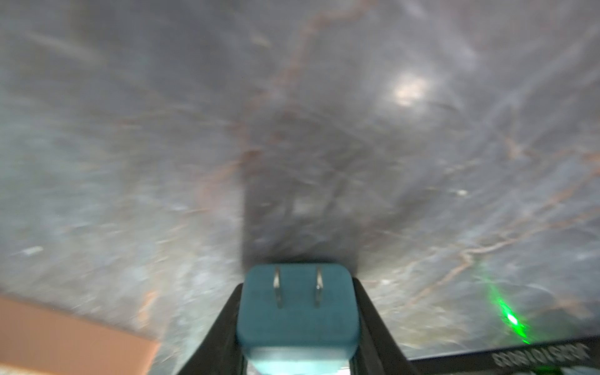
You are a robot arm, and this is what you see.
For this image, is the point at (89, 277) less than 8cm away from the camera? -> No.
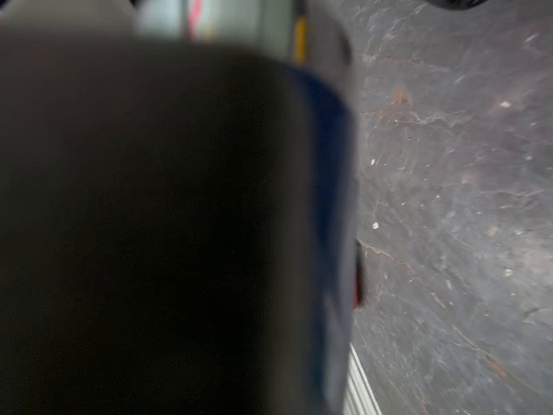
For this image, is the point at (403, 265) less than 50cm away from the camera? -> Yes.
